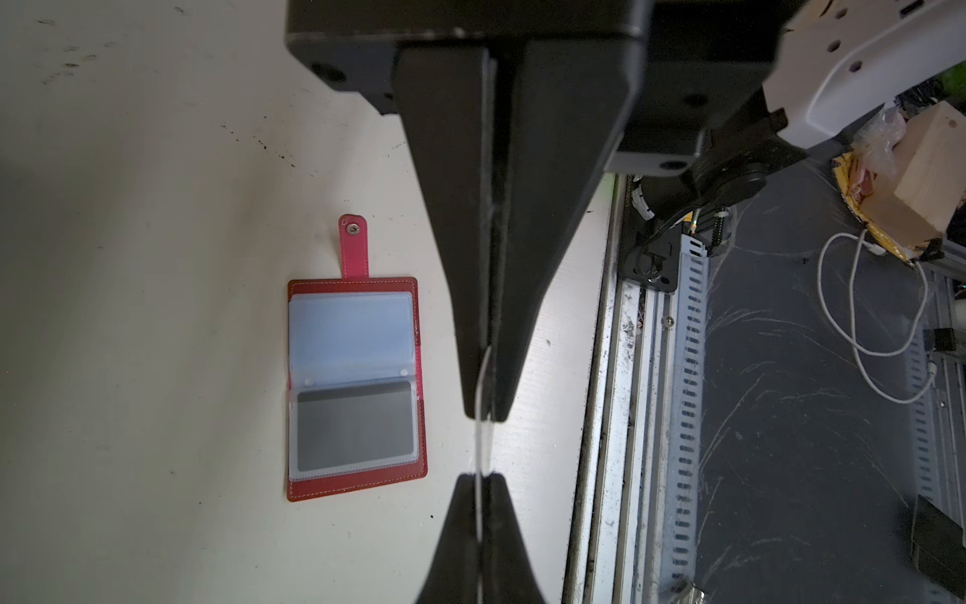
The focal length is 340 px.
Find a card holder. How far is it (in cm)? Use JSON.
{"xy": [357, 426], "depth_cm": 27.0}
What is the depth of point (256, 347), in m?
0.26
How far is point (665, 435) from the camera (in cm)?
34.0
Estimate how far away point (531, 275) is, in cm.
7.6
